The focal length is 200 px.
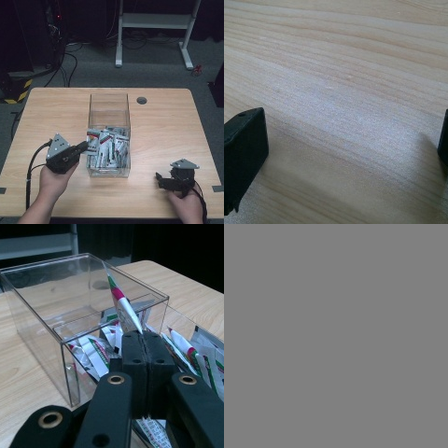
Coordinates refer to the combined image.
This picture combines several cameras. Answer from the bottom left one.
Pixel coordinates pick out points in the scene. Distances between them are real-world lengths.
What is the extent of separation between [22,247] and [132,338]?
1769 mm

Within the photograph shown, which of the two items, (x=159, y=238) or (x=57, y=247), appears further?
(x=57, y=247)

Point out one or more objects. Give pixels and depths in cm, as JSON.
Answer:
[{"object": "box", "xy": [43, 308], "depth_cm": 36.4}]

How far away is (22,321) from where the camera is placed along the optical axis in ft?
0.929

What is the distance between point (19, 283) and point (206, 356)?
0.897 ft

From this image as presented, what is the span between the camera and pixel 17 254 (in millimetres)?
1583

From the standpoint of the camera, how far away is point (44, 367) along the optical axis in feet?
0.946

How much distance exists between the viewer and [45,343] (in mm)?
230

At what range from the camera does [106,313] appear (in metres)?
0.240

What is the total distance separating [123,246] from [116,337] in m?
2.301

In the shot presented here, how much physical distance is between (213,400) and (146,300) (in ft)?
0.705

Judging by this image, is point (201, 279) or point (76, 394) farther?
point (201, 279)

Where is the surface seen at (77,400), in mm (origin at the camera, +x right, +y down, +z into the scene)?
(-39, 75, 234)

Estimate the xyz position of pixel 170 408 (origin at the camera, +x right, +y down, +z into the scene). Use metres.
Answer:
(0.022, 0.028, 0.077)

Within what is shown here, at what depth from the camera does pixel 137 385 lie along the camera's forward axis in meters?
0.080

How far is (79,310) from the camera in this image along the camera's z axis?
418 millimetres

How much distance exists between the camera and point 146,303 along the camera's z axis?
0.861 ft

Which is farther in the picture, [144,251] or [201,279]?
[144,251]
